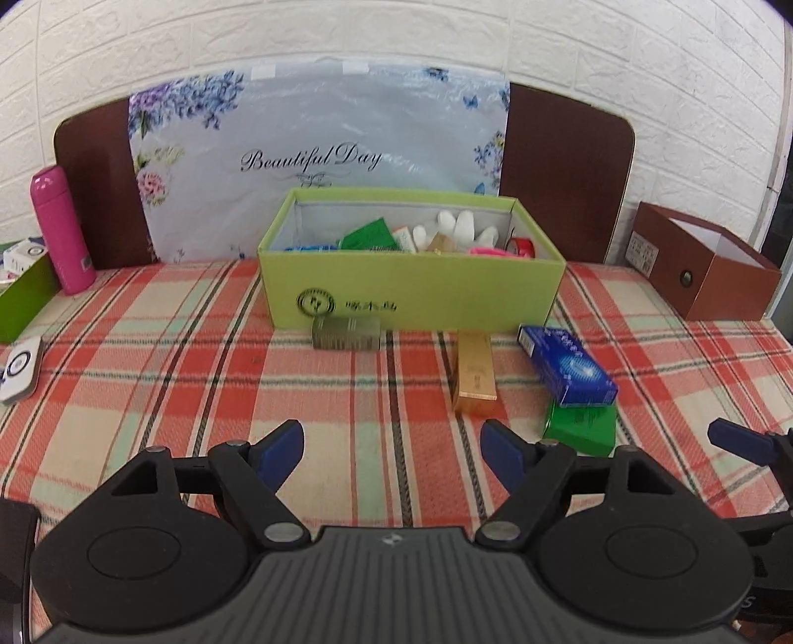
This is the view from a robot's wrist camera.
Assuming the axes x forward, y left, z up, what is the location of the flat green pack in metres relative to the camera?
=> 0.253, -0.150, -0.071
